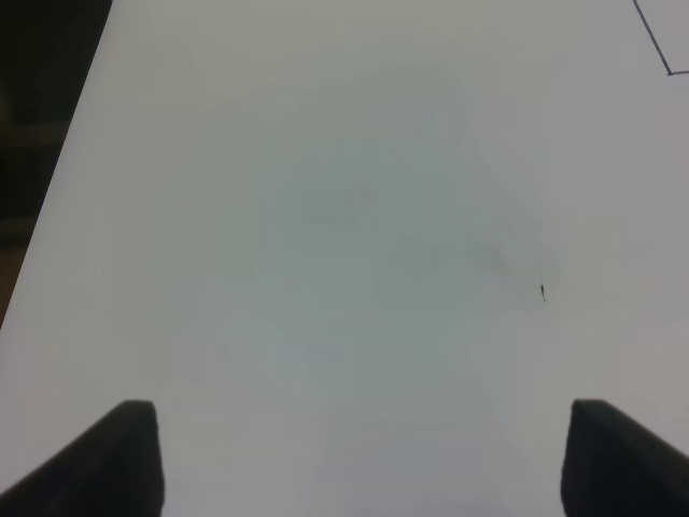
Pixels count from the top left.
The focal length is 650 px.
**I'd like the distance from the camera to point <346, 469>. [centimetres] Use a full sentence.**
The z-distance from the camera to point <346, 469> is 34.9 cm.

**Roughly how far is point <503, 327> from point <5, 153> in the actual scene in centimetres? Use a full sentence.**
Point <5, 153> lies at a distance from point <503, 327> of about 64.8 cm.

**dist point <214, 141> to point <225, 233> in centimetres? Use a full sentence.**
The distance from point <214, 141> to point <225, 233> is 8.6 cm.

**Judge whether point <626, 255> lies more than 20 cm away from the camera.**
Yes

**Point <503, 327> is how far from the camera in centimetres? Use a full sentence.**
The picture puts point <503, 327> at a depth of 38.5 cm.

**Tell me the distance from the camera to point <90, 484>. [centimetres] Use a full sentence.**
The distance between the lens and point <90, 484> is 9.8 cm.

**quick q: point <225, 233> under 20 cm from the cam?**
No

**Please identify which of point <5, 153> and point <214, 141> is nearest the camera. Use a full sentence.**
From the camera's viewpoint, the closer of point <5, 153> and point <214, 141> is point <214, 141>.

